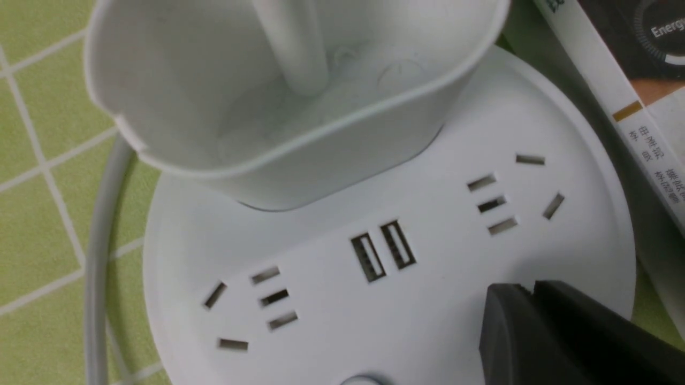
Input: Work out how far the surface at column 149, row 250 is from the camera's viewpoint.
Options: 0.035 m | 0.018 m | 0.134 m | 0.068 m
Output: 0.134 m
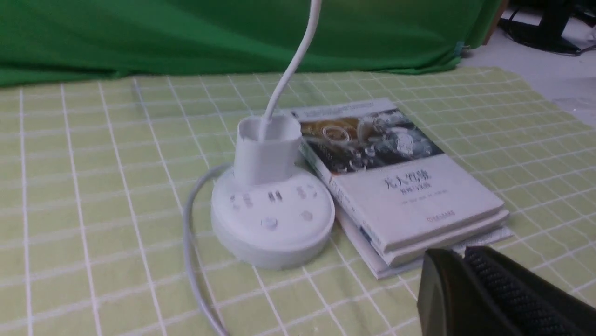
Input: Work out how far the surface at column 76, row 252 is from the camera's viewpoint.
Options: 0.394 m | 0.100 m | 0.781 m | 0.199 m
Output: 0.394 m
